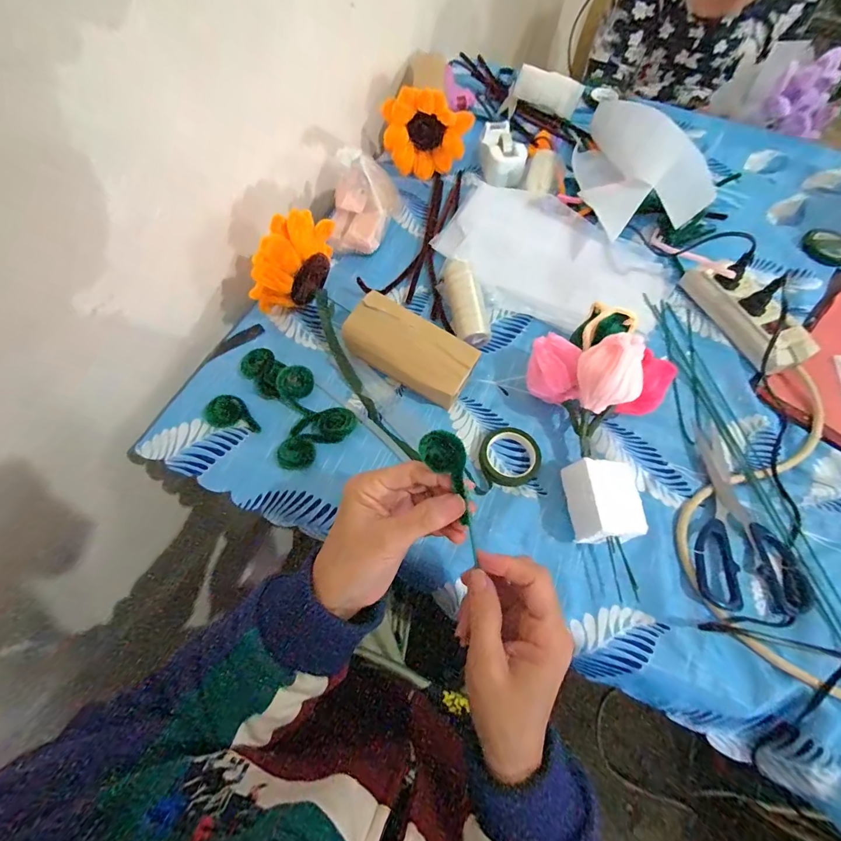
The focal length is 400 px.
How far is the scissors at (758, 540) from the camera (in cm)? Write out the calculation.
Edges: (695, 441), (809, 609)
Actual span across the view ≈ 18.9 cm
Apparent span = √((809 - 695)² + (609 - 441)²) = 203 px
Distance from the camera = focal length · actual span / apparent span = 400 · 18.9 / 203 = 37.2 cm
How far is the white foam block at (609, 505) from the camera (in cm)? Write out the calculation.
Edges: (584, 457), (603, 541)
Actual span across the view ≈ 7.6 cm
Apparent span = √((603 - 584)² + (541 - 457)²) = 86 px
Distance from the camera = focal length · actual span / apparent span = 400 · 7.6 / 86 = 35.3 cm
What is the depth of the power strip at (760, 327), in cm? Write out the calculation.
Edges: (696, 268), (794, 366)
Actual span across the view ≈ 16.2 cm
Apparent span = √((794 - 696)² + (366 - 268)²) = 139 px
Distance from the camera = focal length · actual span / apparent span = 400 · 16.2 / 139 = 46.6 cm
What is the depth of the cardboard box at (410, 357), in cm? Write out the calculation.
Edges: (347, 315), (465, 383)
Actual span across the view ≈ 14.1 cm
Apparent span = √((465 - 347)² + (383 - 315)²) = 136 px
Distance from the camera = focal length · actual span / apparent span = 400 · 14.1 / 136 = 41.5 cm
